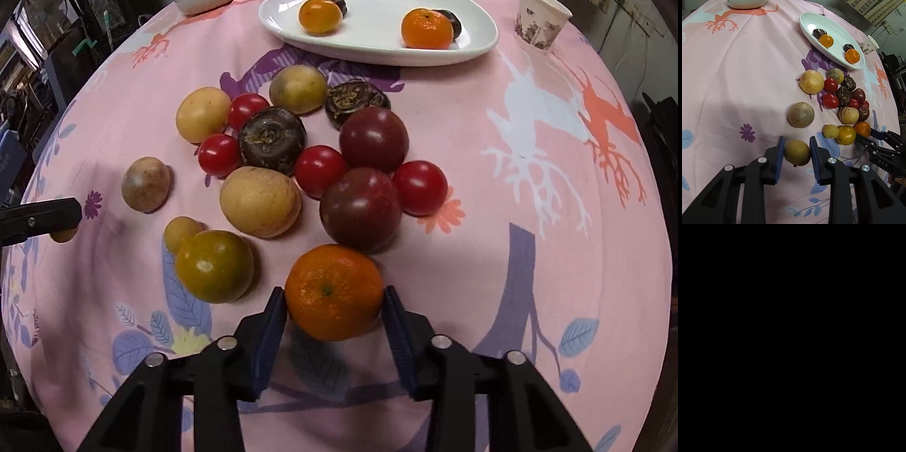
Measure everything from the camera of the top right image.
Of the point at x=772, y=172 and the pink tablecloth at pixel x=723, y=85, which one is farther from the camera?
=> Of the pink tablecloth at pixel x=723, y=85 and the point at x=772, y=172, the one farther from the camera is the pink tablecloth at pixel x=723, y=85.
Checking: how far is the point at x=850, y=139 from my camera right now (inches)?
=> In camera coordinates, the point at x=850, y=139 has a depth of 7.1 in.
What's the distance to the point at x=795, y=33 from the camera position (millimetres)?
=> The depth of the point at x=795, y=33 is 243 mm.
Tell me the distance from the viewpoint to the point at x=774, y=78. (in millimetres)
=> The camera is separated from the point at x=774, y=78 by 187 mm.
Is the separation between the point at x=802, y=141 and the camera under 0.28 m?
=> Yes.
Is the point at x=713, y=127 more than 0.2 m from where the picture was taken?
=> No.
